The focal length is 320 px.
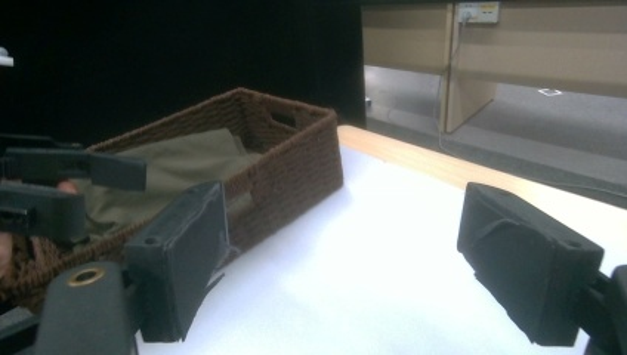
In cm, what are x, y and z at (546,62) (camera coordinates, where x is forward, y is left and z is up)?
(133.7, -97.9, 48.1)

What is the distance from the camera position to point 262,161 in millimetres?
381

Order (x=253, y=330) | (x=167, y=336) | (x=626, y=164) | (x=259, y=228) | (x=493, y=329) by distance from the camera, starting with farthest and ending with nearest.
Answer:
(x=626, y=164)
(x=259, y=228)
(x=253, y=330)
(x=493, y=329)
(x=167, y=336)

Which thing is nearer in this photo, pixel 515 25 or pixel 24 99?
pixel 24 99

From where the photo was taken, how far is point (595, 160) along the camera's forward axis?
58.01 inches

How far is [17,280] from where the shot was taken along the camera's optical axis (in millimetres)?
266

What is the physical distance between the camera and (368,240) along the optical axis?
0.404 meters

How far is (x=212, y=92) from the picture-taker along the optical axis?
4.260 ft

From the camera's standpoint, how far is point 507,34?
1.390 m

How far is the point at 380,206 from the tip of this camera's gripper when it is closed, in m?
0.351

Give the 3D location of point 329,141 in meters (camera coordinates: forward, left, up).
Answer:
(0.445, -0.022, 0.050)

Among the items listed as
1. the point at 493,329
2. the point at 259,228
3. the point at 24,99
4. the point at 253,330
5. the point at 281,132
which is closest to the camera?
the point at 493,329

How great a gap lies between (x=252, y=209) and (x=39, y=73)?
0.935 meters

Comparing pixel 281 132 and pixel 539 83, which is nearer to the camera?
pixel 281 132

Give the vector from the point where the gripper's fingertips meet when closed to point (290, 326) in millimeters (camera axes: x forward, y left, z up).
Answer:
(214, 32, -145)

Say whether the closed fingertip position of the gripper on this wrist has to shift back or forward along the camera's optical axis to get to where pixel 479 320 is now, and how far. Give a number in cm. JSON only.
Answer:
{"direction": "forward", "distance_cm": 18.7}

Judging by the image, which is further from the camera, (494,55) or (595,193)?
(494,55)

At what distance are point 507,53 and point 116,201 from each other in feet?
5.308

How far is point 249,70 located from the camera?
136.2 cm

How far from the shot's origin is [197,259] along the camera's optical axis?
0.253 feet

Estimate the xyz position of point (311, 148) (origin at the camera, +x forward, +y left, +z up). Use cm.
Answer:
(42.7, 0.2, 3.8)

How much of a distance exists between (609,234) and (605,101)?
2.105 metres

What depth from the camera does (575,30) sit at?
1212 mm

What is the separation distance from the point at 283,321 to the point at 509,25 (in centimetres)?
157.2

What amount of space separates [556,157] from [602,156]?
0.189m

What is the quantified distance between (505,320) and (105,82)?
3.957 ft

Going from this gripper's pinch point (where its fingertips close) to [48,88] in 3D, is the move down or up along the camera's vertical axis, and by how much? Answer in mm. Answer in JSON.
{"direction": "up", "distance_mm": 269}
